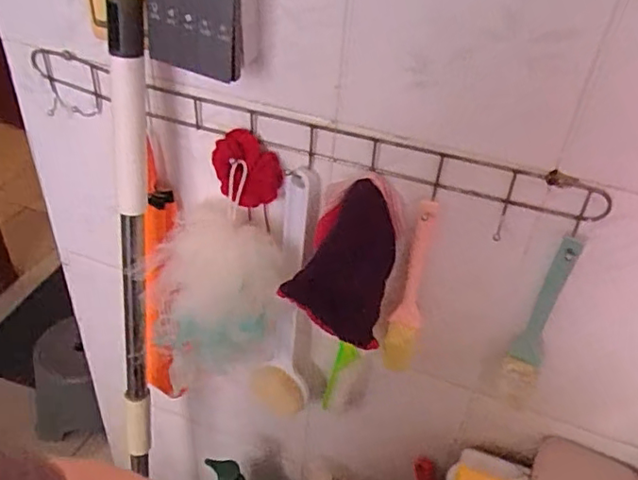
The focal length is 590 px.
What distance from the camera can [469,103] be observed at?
0.500 metres

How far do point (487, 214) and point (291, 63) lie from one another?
0.734 feet

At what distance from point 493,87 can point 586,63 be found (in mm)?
72

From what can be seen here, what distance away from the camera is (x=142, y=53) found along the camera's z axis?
552mm

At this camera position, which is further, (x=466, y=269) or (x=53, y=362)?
(x=53, y=362)

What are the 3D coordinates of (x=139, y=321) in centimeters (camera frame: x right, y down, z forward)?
(-20.7, 9.4, 68.4)

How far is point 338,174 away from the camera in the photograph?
0.584 m

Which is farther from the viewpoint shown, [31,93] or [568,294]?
[31,93]

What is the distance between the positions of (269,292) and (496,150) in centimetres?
26.9

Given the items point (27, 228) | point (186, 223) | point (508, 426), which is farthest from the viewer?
point (27, 228)

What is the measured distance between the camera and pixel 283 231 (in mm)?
614

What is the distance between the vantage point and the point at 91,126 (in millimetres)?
670

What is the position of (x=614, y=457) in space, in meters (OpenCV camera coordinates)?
(0.325, 0.239, 0.654)

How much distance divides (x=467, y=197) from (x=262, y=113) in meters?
0.209

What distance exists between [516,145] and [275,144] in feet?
0.753

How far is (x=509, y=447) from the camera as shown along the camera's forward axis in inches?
28.51

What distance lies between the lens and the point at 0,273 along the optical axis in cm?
187.9

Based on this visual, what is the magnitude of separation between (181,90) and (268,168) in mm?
115

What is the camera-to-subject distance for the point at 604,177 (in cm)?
48.7

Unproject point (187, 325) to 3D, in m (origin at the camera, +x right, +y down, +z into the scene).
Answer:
(-0.145, 0.094, 0.655)

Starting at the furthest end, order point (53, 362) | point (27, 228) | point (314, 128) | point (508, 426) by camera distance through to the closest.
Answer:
point (27, 228) → point (53, 362) → point (508, 426) → point (314, 128)

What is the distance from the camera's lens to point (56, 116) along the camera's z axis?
2.224 ft

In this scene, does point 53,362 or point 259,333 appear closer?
point 259,333
